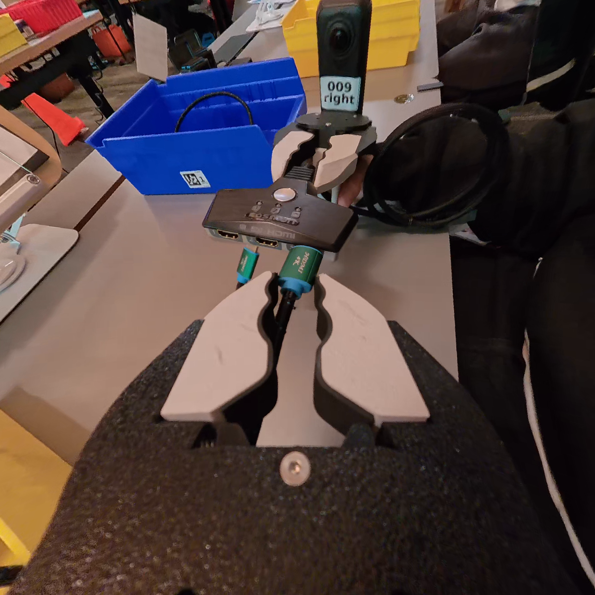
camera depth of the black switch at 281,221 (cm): 15.1
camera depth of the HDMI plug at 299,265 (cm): 13.6
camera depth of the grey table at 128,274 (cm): 36.0
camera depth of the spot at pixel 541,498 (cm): 20.8
